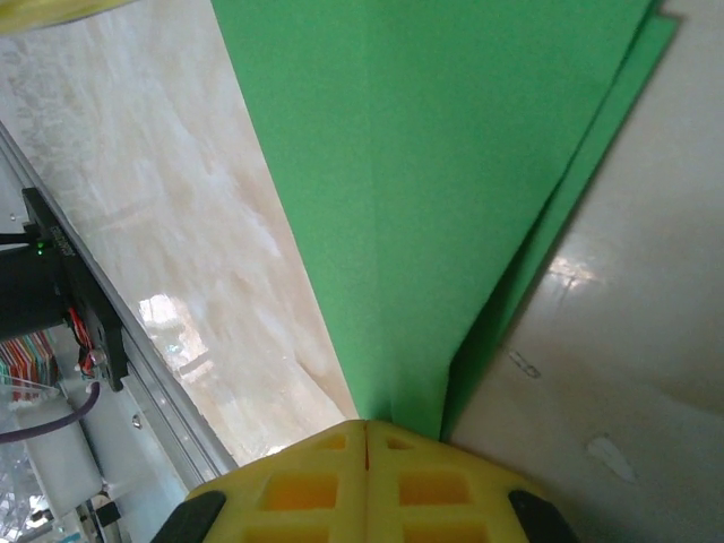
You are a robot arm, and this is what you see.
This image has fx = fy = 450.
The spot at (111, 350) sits 277 millimetres from the camera.
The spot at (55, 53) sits 204 millimetres from the camera.
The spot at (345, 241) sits 86 millimetres from the camera.
